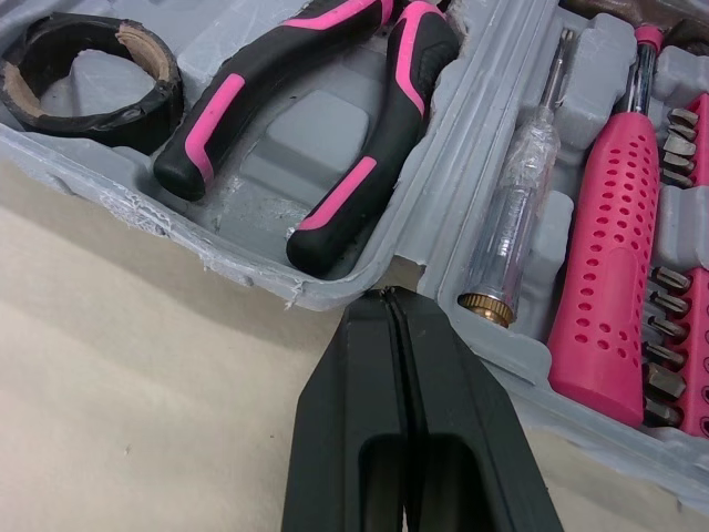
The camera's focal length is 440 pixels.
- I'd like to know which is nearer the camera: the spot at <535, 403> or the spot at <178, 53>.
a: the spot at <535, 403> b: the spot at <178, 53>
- a
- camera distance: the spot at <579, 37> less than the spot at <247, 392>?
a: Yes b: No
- b
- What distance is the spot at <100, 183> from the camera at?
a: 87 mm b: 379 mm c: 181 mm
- a
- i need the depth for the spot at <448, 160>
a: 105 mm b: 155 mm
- a
